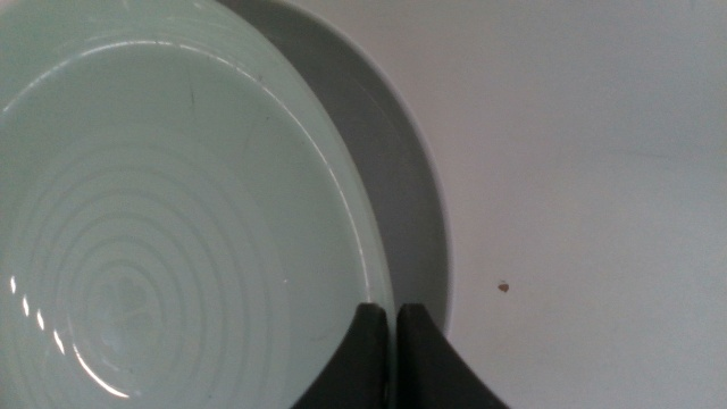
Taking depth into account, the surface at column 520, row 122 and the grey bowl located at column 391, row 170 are five centimetres apart.
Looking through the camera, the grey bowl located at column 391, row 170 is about eighteen centimetres away.
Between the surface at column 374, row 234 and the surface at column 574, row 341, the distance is seven centimetres.
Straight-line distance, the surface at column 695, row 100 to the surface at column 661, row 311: six centimetres.
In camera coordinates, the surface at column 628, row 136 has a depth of sixteen centimetres.
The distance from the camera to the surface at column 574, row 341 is sixteen centimetres.
